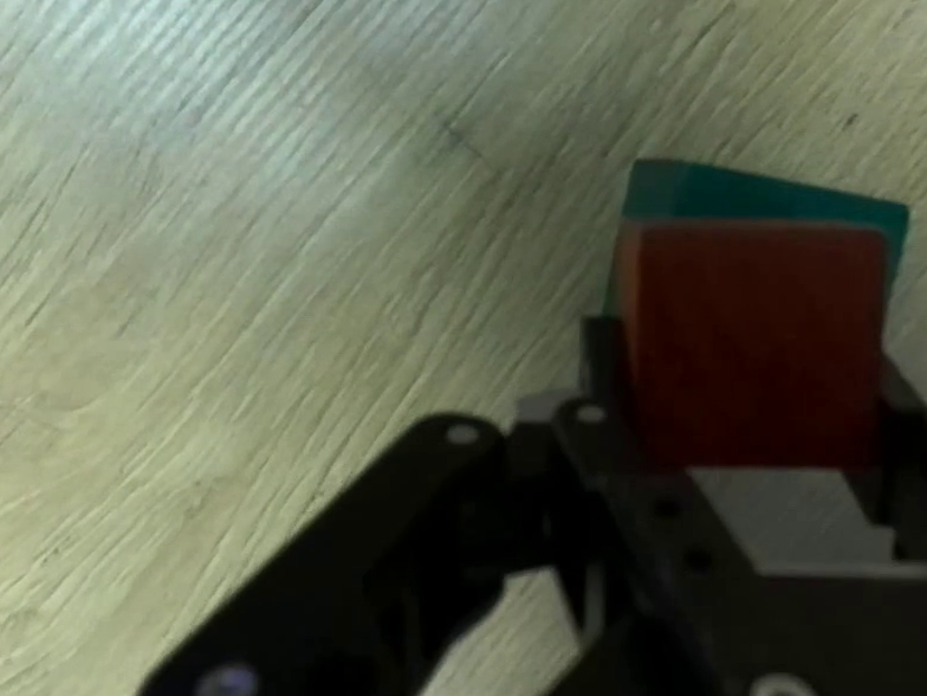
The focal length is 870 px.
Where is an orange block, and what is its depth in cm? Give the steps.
Pixel: (757, 340)
Edge pixels: (627, 342), (881, 346)
Size in the image = √((881 - 627)² + (346 - 342)²) = 254 px
Physical size ≈ 4.1 cm
Distance = focal length × physical size / size in the image = 870 × 4.1 / 254 = 14.0 cm
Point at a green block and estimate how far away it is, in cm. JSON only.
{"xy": [767, 194], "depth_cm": 19.4}
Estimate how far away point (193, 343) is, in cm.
21.6
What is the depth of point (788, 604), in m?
0.092
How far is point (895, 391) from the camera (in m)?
0.140
